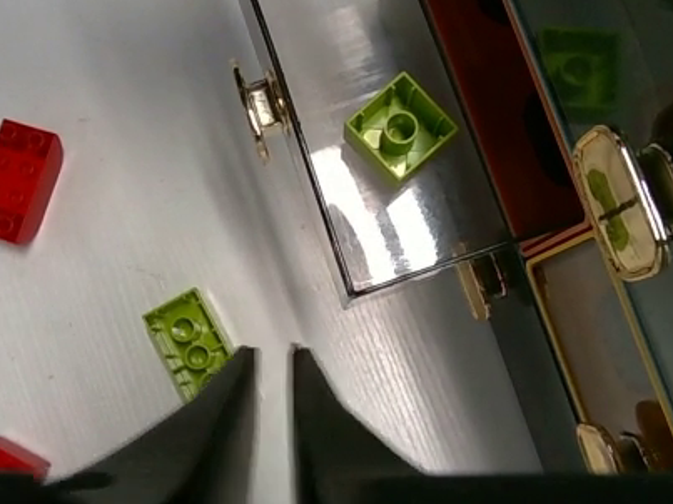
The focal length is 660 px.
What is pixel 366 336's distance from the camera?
351 mm

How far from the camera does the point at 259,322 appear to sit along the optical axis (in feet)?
1.149

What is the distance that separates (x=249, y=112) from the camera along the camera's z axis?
9.47 inches

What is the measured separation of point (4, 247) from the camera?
0.353 m

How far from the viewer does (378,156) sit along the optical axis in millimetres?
263

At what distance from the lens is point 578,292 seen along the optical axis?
23.6cm

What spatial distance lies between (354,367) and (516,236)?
0.393ft

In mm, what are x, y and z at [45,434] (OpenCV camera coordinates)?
(-155, 98, 336)

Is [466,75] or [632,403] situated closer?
[632,403]

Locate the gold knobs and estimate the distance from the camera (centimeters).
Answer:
(618, 187), 16.1 centimeters

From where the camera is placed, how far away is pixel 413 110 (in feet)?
0.891

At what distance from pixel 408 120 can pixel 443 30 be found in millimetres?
52

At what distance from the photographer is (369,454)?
8.6 centimetres

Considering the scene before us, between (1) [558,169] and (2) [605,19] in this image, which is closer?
(2) [605,19]

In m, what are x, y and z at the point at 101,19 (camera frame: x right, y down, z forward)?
(-0.136, -0.135, 0.378)

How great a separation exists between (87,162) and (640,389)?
29.7 cm

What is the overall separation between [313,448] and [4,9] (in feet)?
1.266

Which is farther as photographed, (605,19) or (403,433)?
(403,433)
